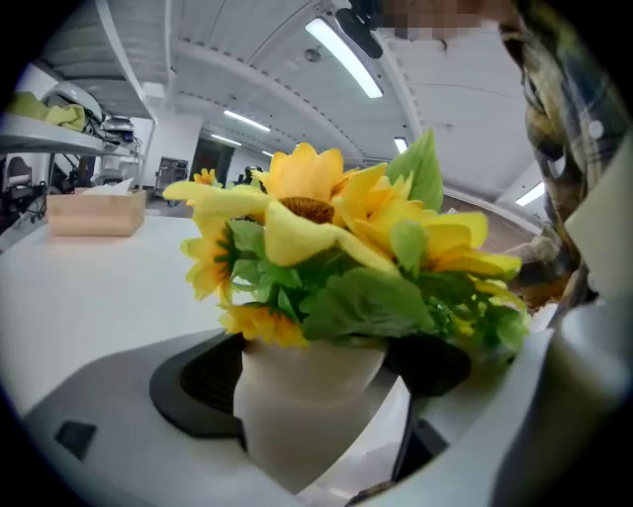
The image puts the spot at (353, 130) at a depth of 2.9 metres.
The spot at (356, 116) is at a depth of 2.3 metres.
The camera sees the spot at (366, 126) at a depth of 2.5 metres.
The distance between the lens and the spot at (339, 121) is 2.7 metres.
